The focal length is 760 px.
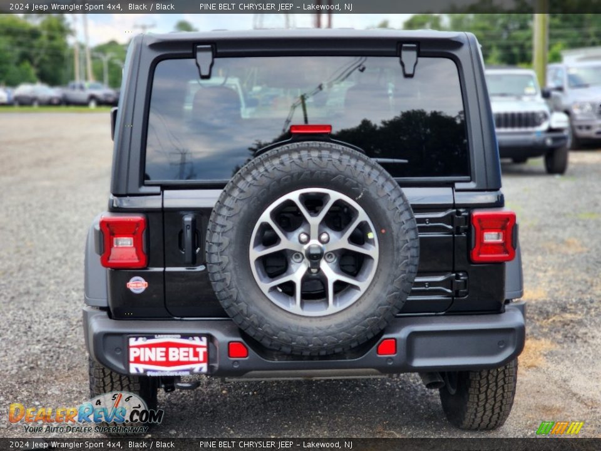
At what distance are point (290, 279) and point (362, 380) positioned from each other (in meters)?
1.69

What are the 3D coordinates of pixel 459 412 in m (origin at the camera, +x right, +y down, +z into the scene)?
(0.75, 0.89, 3.62)

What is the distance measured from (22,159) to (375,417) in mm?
14641

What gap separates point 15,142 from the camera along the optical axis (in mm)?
20438

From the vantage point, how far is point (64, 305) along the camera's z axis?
595 cm

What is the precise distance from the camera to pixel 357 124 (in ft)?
10.9

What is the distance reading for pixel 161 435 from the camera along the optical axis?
3588 mm

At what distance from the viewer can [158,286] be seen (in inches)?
124

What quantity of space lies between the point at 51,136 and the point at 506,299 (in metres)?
21.3

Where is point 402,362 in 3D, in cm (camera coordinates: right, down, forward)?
(42, 56, 312)

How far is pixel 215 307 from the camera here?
125 inches

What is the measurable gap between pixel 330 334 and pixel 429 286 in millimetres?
544

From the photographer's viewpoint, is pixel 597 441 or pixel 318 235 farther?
pixel 597 441

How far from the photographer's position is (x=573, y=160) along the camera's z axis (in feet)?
51.8

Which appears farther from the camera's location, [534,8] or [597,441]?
[534,8]

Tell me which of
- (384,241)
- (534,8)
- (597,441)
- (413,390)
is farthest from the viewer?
(534,8)

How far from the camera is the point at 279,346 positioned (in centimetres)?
296

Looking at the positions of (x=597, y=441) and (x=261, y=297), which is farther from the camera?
(x=597, y=441)

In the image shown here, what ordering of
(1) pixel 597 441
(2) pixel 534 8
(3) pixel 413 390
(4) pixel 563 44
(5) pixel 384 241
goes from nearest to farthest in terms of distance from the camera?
(5) pixel 384 241 < (1) pixel 597 441 < (3) pixel 413 390 < (2) pixel 534 8 < (4) pixel 563 44

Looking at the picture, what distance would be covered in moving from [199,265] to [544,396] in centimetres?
210

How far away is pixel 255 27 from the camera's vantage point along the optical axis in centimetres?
348

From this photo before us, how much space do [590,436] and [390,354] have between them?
1159mm

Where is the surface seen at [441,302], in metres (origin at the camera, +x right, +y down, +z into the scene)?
(0.59, 0.32, 3.22)
